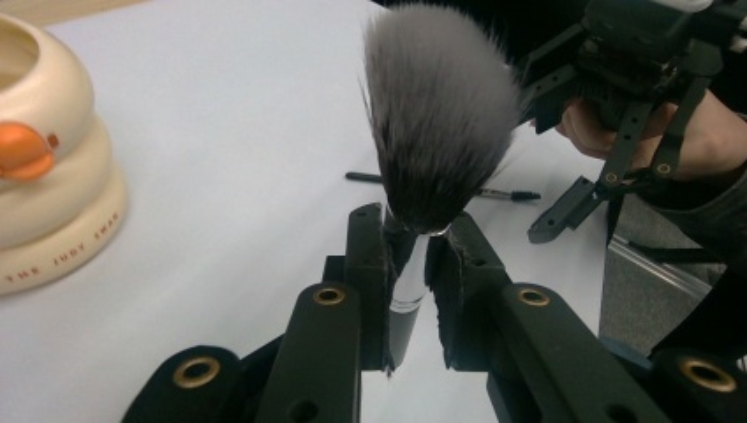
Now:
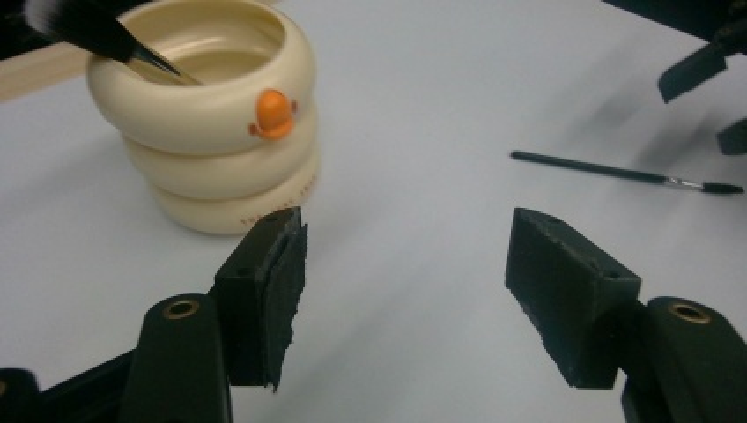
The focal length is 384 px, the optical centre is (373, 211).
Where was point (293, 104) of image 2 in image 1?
[51, 138]
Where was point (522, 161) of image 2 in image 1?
[356, 181]
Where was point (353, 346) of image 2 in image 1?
hidden
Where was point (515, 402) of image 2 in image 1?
out of view
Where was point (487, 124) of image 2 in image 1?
[324, 146]
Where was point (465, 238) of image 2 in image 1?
[297, 265]
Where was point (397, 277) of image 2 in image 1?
[220, 316]
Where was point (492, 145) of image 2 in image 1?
[327, 168]
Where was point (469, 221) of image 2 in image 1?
[302, 246]
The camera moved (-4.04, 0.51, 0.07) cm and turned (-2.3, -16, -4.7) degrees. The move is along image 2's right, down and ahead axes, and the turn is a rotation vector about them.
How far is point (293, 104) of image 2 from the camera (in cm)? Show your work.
Same point in image 1: (51, 138)
Lens distortion: small
With the camera's turn undone = (51, 138) rotated by (2.3, 16, 4.7) degrees = (206, 117)
Shift in x = 206 - 293 = -87 px
Pixels from centre = 206 - 373 = -167 px
Depth = (focal length * move right - pixels from centre * move ahead) / shift = (384 * (-4.04) - (-167) * 0.07) / (-87) = (-1551.36 - (-11.69)) / (-87) = -1539.67 / (-87) = 17.7 cm
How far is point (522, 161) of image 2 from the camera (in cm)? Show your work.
Same point in image 1: (356, 181)
Lens distortion: small
With the camera's turn undone = (356, 181) rotated by (2.3, 16, 4.7) degrees = (468, 167)
Shift in x = 468 - 522 = -54 px
Pixels from centre = 468 - 373 = 95 px
Depth = (focal length * move right - pixels from centre * move ahead) / shift = (384 * (-4.04) - 95 * 0.07) / (-54) = (-1551.36 - 6.65) / (-54) = -1558.01 / (-54) = 28.9 cm
